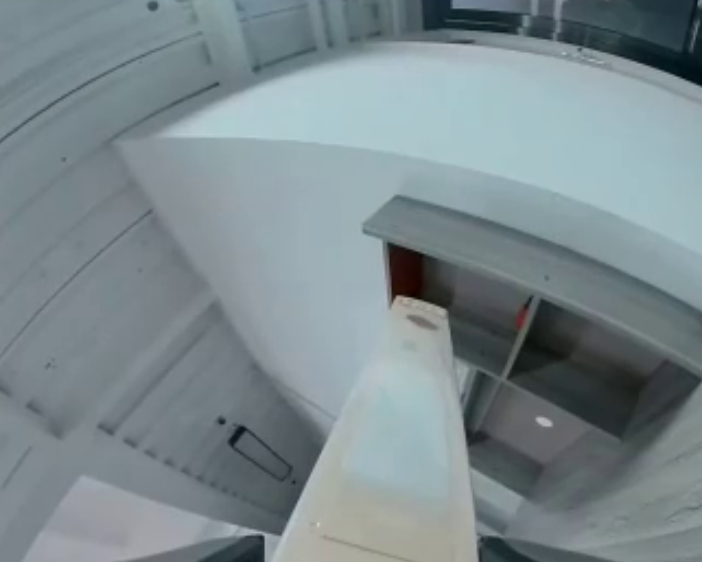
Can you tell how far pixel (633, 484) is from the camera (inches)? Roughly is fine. 13 in
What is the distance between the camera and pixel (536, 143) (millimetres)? 615 mm
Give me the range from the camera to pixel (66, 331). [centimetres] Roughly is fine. 148 cm
